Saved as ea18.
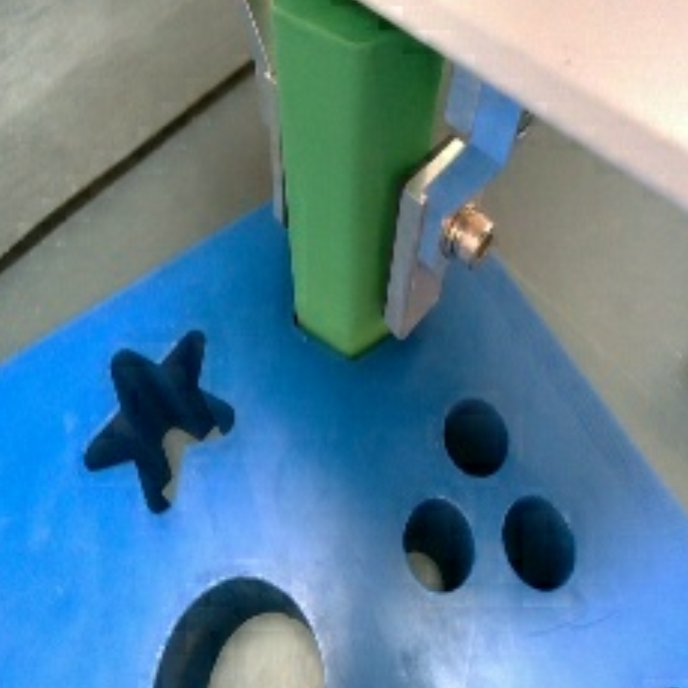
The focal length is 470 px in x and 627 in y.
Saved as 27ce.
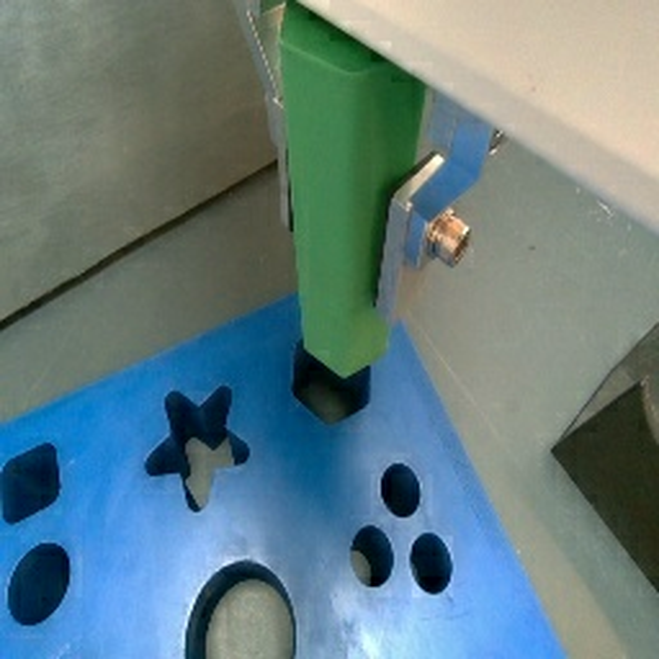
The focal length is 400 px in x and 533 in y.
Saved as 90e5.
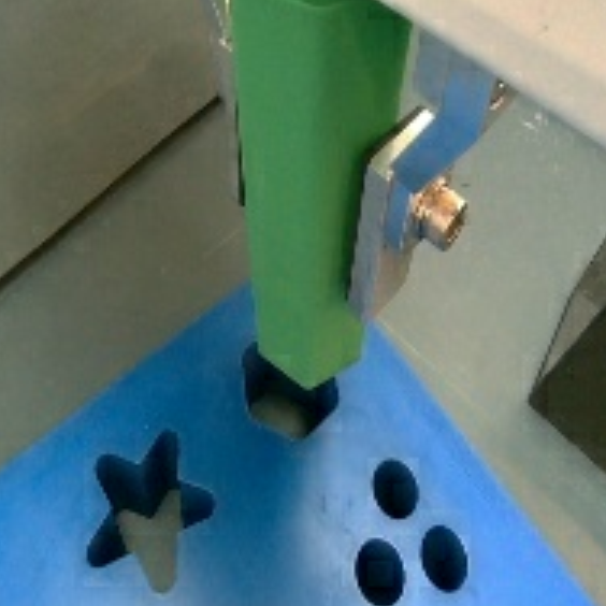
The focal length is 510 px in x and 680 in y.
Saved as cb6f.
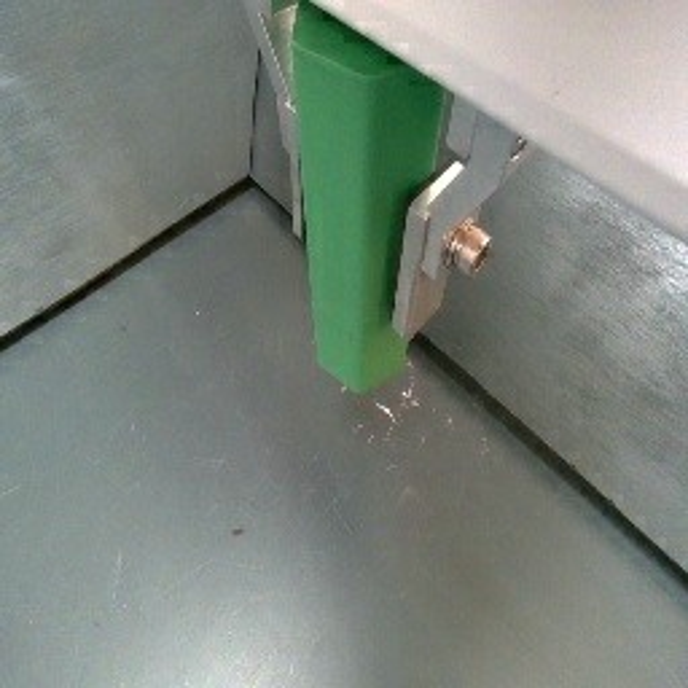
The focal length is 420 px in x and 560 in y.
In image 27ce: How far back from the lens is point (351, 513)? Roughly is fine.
about 18 centimetres
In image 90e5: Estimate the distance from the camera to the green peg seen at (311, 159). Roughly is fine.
about 11 centimetres
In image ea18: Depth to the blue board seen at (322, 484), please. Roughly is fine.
about 13 centimetres
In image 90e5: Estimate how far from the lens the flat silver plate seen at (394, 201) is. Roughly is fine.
about 11 centimetres
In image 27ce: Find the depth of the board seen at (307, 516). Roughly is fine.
about 18 centimetres
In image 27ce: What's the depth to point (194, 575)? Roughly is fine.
about 16 centimetres
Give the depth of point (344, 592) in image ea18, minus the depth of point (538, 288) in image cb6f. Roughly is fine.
-9 centimetres
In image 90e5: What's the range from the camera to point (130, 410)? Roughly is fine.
about 20 centimetres
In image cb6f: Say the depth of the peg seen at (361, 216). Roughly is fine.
about 12 centimetres
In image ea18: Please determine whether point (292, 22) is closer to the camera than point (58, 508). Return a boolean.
true
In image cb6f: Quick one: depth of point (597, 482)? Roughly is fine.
about 20 centimetres
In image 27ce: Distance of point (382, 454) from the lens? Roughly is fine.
about 19 centimetres
